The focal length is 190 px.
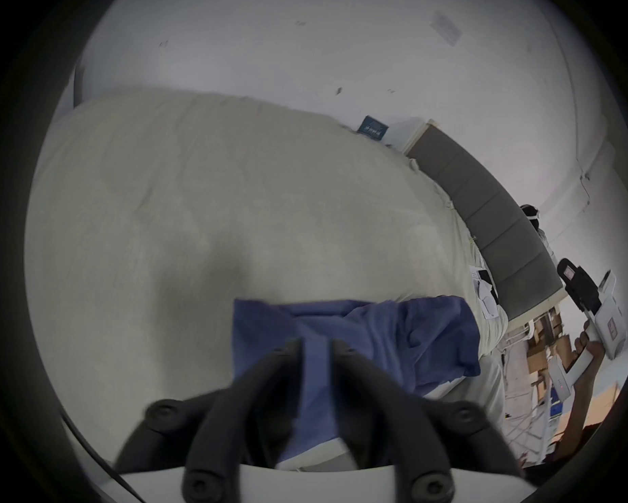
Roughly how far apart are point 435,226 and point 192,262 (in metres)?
0.67

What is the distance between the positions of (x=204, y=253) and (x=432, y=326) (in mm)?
346

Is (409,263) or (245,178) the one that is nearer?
(245,178)

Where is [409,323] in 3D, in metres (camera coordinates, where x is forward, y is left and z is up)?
(0.261, -0.147, -0.111)

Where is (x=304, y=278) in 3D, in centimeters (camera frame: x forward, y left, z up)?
(26.3, 1.4, -3.7)

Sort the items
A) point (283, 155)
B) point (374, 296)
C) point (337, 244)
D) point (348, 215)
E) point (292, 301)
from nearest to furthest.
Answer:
point (292, 301), point (374, 296), point (337, 244), point (348, 215), point (283, 155)

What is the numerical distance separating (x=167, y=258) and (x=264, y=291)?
130 millimetres

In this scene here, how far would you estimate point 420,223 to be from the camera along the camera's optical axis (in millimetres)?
525

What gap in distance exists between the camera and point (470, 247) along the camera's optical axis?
25.05 inches

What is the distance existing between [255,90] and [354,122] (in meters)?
0.59

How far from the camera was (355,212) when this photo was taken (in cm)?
40.8

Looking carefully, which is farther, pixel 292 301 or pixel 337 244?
pixel 337 244

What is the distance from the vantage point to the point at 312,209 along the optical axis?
0.35m

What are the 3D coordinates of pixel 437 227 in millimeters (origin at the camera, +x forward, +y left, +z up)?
(568, -423, 83)

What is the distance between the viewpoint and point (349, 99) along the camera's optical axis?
2.776 feet

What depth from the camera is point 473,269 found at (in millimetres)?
560

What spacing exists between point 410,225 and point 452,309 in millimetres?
277

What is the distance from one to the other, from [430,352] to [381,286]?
0.14 m

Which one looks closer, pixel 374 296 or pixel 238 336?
pixel 238 336

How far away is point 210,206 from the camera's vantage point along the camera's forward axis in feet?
0.85

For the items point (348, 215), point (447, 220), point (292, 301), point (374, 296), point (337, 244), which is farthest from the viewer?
point (447, 220)

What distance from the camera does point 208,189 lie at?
27.3cm

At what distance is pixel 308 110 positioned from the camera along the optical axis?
87.2 centimetres
